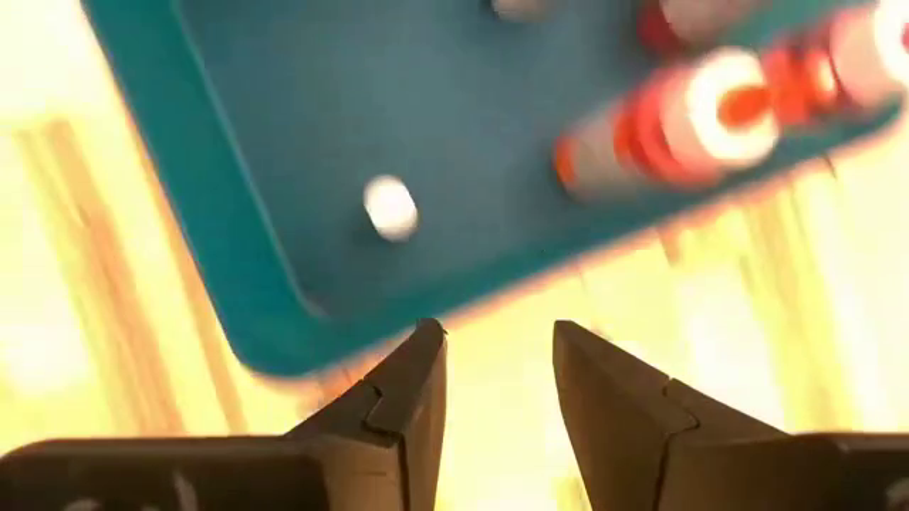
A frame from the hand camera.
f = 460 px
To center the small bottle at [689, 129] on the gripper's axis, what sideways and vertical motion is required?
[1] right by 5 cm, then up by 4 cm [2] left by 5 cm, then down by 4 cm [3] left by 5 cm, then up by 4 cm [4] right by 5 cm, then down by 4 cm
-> [1]
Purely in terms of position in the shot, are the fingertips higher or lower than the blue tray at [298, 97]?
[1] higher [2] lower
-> [2]
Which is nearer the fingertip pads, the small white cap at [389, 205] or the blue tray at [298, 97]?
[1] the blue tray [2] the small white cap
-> [2]
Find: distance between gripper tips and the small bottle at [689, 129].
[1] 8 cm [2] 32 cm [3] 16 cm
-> [1]
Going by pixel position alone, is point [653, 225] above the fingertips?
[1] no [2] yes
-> [2]
